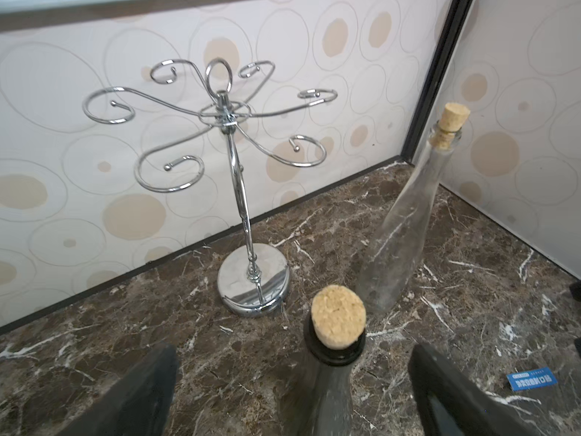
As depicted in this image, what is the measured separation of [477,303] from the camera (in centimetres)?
45.9

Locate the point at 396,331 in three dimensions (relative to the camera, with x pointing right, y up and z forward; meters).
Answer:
(0.183, -0.183, 0.431)

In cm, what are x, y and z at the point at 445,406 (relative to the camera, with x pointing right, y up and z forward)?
(4.7, -5.3, 7.5)

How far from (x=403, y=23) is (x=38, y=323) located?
2.931 feet

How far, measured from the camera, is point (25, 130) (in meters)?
0.332

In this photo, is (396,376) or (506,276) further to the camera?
(506,276)

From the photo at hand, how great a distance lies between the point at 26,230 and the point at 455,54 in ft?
3.055

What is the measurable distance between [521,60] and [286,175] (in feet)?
1.749

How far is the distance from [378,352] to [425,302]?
0.433ft

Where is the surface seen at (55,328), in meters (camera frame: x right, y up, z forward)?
(-0.416, -0.182, 0.446)

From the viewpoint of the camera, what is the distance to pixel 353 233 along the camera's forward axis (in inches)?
22.53

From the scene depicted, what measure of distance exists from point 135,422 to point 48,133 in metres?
0.430

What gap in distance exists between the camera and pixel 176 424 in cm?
35.6

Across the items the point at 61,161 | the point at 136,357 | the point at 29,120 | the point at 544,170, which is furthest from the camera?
the point at 544,170

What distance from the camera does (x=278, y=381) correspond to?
1.272 feet

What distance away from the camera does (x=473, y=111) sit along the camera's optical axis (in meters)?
0.606

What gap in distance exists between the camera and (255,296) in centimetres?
45.7

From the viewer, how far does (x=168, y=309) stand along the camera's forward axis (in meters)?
0.465

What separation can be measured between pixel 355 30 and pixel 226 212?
0.446m

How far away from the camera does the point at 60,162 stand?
37.3 centimetres

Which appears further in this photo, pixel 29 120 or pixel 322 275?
pixel 322 275

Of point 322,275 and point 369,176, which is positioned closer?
point 322,275

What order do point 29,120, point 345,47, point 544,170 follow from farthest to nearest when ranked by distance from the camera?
point 544,170 > point 345,47 > point 29,120
